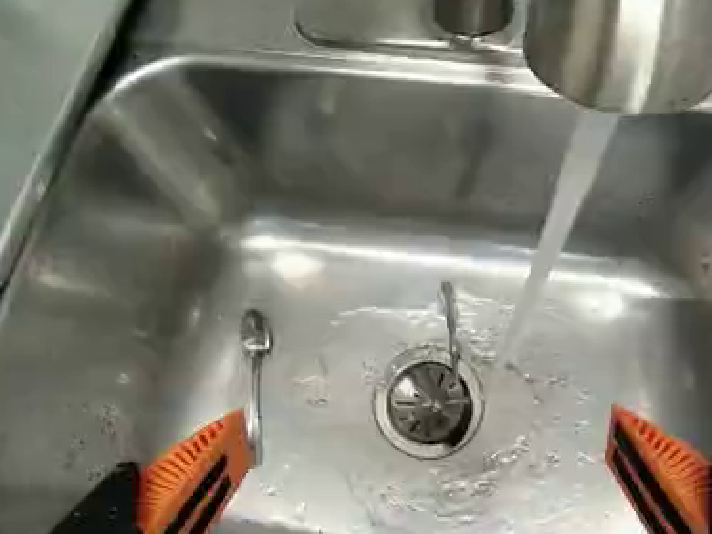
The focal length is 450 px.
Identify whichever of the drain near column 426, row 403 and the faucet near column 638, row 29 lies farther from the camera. The drain
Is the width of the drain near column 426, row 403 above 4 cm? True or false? True
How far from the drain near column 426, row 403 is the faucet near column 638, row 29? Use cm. 39.7 cm
